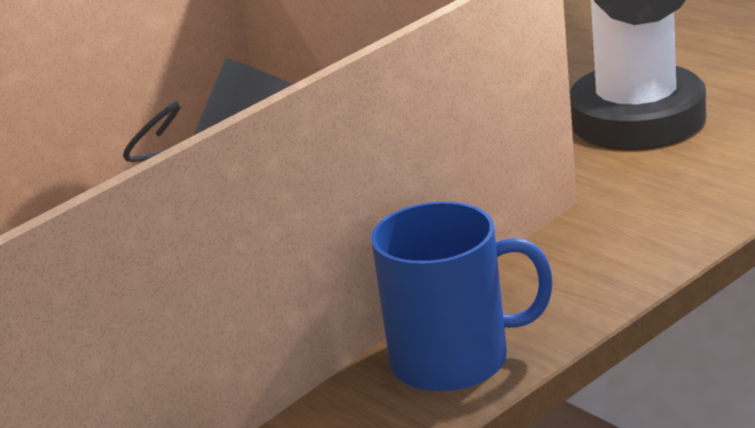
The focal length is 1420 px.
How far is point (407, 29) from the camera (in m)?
0.998
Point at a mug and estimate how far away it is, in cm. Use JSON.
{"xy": [448, 295], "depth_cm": 95.3}
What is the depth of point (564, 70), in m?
1.141
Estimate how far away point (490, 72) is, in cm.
107.2
